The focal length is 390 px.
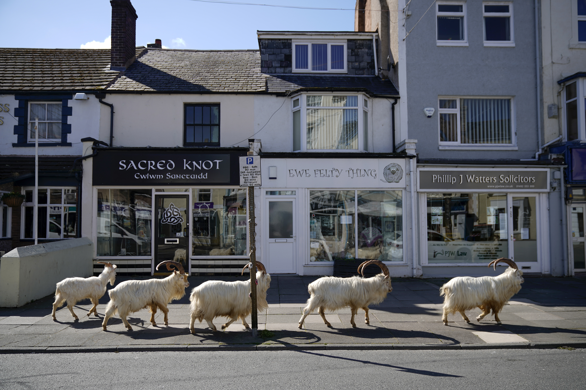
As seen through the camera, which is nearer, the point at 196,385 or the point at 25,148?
the point at 196,385

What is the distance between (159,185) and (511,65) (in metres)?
12.6

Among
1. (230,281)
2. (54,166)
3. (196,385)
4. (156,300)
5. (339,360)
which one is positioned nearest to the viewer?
(196,385)

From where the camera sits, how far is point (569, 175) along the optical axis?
12.8 meters

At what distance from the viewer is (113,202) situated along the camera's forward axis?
40.6 feet

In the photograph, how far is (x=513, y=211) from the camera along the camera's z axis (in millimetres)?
13094

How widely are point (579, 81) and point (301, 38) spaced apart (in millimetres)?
9551

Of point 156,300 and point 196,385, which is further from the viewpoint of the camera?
point 156,300

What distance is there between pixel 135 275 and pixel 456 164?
1084 centimetres

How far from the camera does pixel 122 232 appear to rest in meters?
12.4

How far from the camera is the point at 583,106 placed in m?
12.7

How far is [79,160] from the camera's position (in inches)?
478

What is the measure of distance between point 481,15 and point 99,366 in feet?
49.6

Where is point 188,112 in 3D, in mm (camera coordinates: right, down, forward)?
(-3595, -2860, 13398)

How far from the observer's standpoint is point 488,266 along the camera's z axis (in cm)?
1073

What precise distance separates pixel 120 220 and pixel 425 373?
10.3 meters

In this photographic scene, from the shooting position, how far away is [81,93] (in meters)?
12.6

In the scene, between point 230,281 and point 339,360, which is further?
point 230,281

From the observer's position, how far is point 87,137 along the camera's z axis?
1275 centimetres

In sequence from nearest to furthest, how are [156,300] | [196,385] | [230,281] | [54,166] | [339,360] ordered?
[196,385], [339,360], [156,300], [230,281], [54,166]

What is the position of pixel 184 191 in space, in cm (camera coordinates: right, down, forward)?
(-346, -12, 1245)

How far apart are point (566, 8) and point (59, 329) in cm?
1762

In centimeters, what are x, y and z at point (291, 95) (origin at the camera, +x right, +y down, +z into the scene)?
(-6, -341, 1324)
